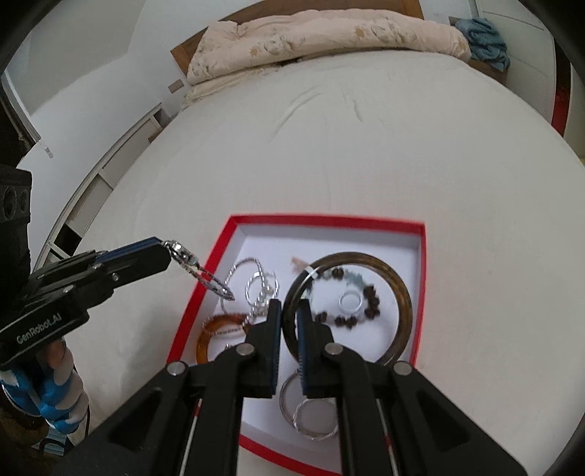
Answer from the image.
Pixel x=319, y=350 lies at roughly 81 millimetres from the camera.
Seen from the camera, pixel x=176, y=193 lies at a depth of 418 millimetres.
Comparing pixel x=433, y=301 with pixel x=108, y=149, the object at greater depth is pixel x=108, y=149.
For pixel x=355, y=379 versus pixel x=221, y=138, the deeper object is pixel x=221, y=138.
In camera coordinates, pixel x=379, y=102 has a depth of 369 millimetres.
